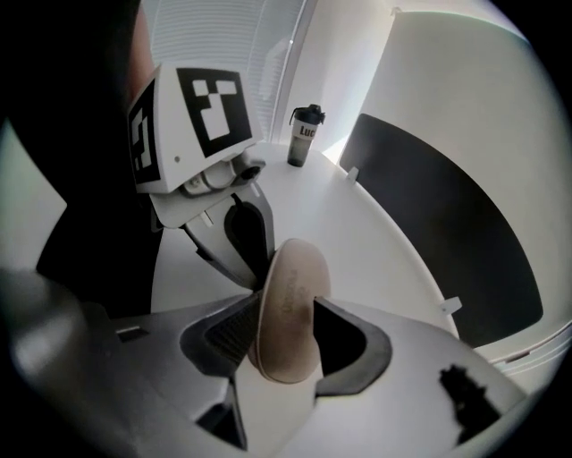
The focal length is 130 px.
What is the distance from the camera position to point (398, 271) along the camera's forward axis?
261mm

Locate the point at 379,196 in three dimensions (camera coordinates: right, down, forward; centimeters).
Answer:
(30.8, -11.0, 39.6)

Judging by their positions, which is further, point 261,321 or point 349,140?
point 349,140

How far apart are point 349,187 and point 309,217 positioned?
0.889 feet

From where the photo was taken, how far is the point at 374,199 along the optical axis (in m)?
0.423

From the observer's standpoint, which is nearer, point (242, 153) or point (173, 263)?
point (242, 153)

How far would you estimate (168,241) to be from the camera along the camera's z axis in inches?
7.71

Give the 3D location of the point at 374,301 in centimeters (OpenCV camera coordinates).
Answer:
(15.9, 13.4, 20.5)

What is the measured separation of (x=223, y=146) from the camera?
70 millimetres

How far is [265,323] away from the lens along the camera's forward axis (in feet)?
0.327

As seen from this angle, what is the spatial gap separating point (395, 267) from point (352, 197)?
0.254m

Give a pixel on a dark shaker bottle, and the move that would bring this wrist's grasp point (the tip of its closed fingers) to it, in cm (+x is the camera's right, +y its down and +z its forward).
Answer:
(304, 136), offset (6.1, -35.1, 27.6)

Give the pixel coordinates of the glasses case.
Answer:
(291, 313)

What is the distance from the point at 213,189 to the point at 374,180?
49.3 cm

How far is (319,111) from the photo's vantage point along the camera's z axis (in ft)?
1.074

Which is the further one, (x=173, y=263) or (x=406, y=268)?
(x=406, y=268)

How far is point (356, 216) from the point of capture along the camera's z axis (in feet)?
1.163

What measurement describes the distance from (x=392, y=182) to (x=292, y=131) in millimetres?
360

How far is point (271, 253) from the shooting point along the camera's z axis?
159mm
